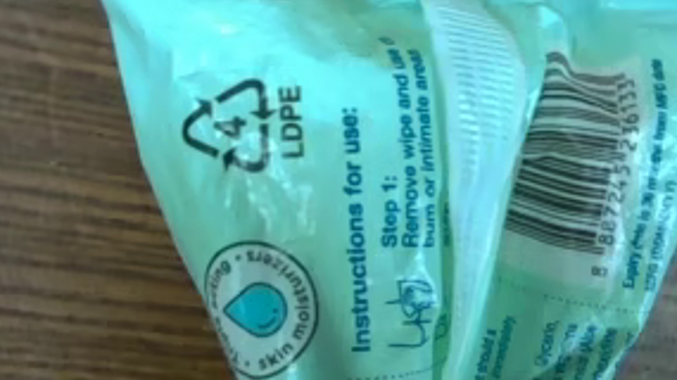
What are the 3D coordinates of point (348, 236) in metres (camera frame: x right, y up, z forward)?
(0.001, -0.005, 0.079)

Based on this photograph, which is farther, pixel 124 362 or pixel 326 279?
pixel 124 362

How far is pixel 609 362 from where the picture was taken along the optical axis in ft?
0.333

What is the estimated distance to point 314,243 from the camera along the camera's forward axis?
0.079 metres

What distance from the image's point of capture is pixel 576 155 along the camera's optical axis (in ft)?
0.312

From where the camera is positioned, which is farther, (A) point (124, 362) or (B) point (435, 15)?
(A) point (124, 362)

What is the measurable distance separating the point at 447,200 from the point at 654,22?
0.042 m

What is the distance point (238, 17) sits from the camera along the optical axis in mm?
81

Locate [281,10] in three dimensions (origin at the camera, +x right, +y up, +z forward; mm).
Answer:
(-6, 19, 83)

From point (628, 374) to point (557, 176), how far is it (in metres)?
0.055

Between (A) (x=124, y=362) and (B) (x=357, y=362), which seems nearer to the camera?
(B) (x=357, y=362)

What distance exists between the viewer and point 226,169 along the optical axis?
0.259ft

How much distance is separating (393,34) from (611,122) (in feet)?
0.102

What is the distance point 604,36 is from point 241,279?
0.186ft

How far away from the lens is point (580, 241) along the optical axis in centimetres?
9.7

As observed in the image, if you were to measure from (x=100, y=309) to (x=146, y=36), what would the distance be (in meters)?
0.043

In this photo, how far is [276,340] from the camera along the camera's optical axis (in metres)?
0.080

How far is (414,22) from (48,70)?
1.89 inches

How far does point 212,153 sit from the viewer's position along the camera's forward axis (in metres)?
0.079

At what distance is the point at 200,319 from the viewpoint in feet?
0.363

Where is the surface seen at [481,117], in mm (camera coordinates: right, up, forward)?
(16, 8, 84)
